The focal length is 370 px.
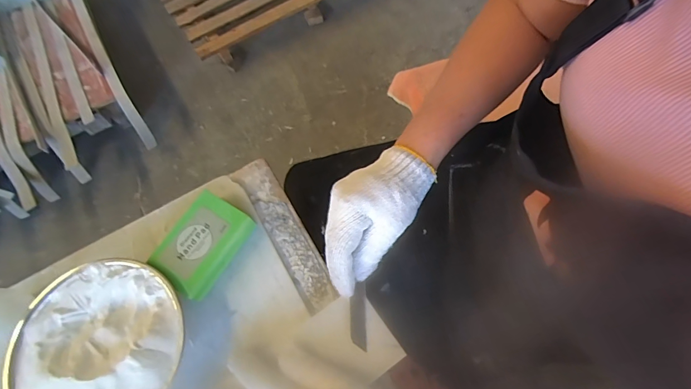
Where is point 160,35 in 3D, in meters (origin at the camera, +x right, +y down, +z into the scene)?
(-0.720, -0.618, 1.430)

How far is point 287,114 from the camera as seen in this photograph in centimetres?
148.8

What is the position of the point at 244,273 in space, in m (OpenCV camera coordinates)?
(-0.103, 0.081, 0.375)

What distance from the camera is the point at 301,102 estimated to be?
4.986 feet

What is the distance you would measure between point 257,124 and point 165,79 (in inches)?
15.06

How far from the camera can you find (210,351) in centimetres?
34.2

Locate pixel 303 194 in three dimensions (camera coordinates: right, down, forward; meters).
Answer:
(-0.075, 0.000, 0.650)

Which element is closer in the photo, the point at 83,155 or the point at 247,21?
the point at 83,155

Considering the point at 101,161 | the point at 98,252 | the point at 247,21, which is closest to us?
the point at 98,252

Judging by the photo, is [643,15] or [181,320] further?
[181,320]

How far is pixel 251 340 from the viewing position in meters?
0.337

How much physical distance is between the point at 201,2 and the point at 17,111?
0.820m

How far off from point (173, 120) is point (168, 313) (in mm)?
1236

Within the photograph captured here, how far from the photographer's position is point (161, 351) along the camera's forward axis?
0.303 m

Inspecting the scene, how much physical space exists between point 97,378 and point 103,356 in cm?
1.8

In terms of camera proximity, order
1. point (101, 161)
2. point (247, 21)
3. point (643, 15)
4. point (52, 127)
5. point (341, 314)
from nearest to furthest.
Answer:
point (643, 15) < point (341, 314) < point (52, 127) < point (101, 161) < point (247, 21)

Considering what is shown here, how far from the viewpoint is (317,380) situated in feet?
0.987

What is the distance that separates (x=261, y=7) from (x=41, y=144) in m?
1.002

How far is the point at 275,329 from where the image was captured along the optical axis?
0.341m

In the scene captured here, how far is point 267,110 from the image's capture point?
1493 mm

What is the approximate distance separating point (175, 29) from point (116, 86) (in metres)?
0.394

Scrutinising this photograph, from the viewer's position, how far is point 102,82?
1210 millimetres

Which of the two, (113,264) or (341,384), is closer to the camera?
(341,384)
